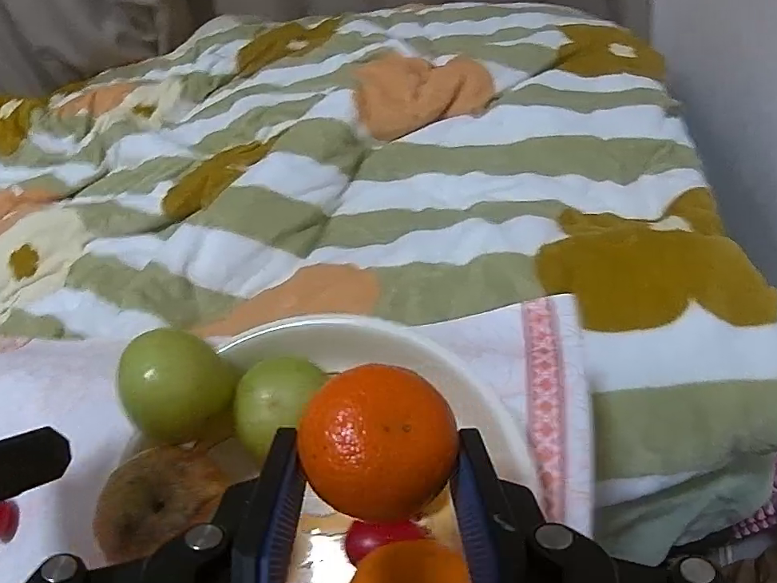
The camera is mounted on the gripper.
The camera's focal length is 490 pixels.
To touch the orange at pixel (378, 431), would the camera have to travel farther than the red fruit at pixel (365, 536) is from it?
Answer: no
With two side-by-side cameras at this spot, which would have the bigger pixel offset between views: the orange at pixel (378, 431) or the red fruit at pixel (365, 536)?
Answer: the orange
